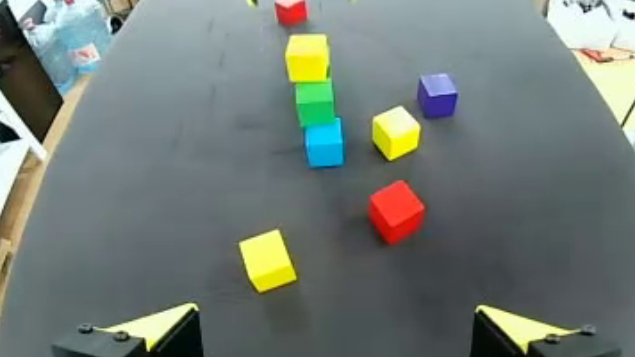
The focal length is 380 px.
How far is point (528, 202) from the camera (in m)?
0.30
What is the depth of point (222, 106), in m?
0.39
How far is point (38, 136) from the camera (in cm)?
145.4
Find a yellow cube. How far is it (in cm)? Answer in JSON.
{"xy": [268, 263], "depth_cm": 24.9}
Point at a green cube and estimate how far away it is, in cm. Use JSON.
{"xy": [311, 95], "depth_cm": 30.4}
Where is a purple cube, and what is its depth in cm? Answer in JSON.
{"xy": [434, 93], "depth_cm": 33.9}
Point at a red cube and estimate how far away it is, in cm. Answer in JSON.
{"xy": [395, 206], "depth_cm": 27.0}
